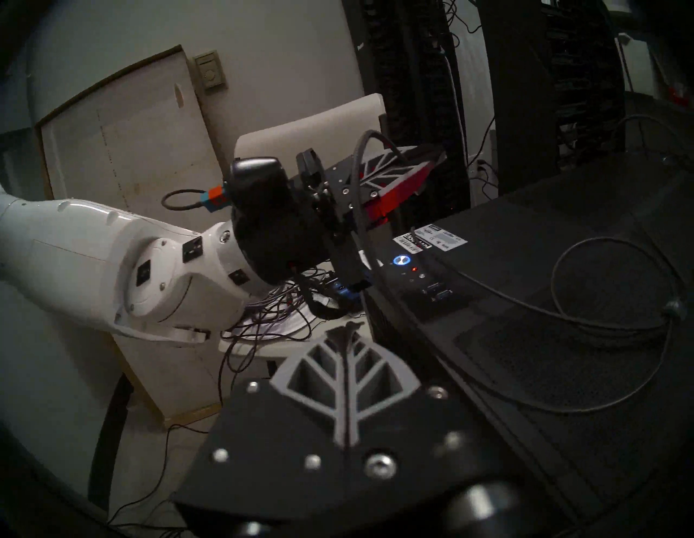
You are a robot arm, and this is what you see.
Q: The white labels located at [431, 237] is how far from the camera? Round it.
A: 31 cm
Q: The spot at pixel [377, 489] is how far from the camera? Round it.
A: 5 cm
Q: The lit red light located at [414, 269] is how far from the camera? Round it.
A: 26 cm
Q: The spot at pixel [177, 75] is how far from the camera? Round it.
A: 71 cm
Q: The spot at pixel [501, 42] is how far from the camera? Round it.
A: 38 cm
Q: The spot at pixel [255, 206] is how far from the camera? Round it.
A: 18 cm
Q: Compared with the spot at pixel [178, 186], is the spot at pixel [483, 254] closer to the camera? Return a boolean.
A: true
